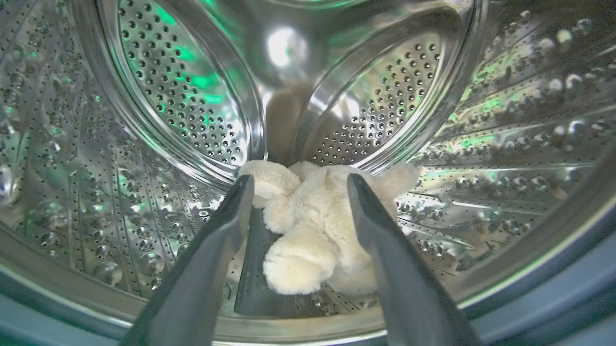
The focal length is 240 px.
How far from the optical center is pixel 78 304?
12.8cm

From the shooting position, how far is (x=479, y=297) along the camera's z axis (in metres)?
0.140

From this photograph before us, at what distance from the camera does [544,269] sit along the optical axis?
122mm

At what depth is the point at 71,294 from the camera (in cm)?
12.8

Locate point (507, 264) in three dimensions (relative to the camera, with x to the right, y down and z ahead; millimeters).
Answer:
(125, 59, 139)

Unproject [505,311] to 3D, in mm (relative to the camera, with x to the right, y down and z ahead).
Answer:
(114, 82, 127)

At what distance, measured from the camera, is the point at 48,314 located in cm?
11.6

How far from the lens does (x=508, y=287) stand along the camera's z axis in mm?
132

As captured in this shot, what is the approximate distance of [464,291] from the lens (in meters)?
0.148

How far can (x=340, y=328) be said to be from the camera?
16.8 centimetres

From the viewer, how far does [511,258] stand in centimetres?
13.8
